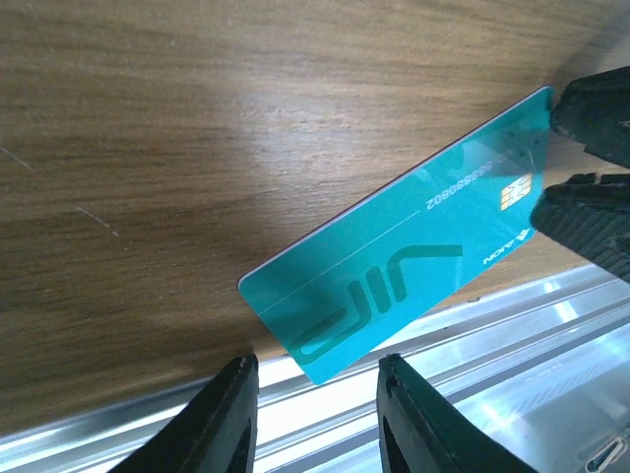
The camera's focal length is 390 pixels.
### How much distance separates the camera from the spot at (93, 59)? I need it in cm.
Approx. 4.8cm.

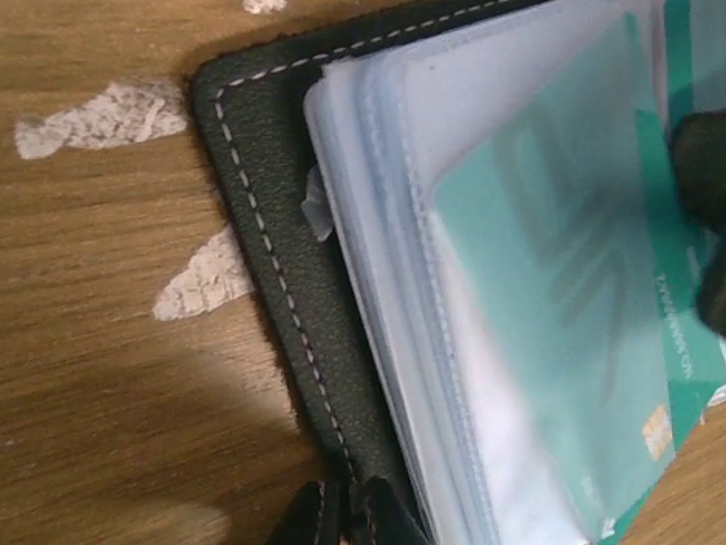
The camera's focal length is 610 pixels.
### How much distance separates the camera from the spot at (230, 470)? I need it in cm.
Approx. 8.6cm.

